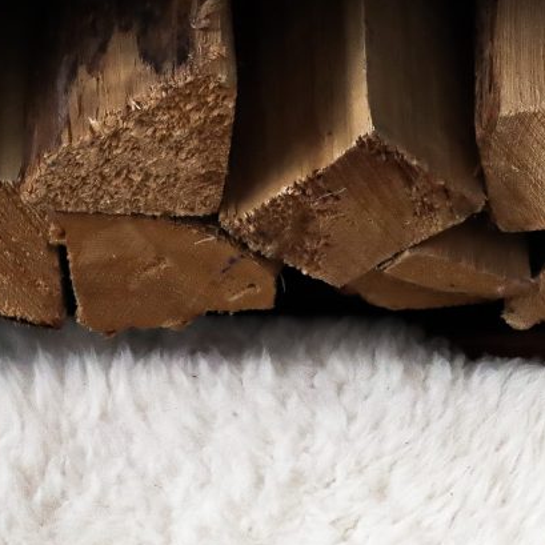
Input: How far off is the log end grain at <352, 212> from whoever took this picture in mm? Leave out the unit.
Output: 873
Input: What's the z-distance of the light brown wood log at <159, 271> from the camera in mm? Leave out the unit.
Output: 908
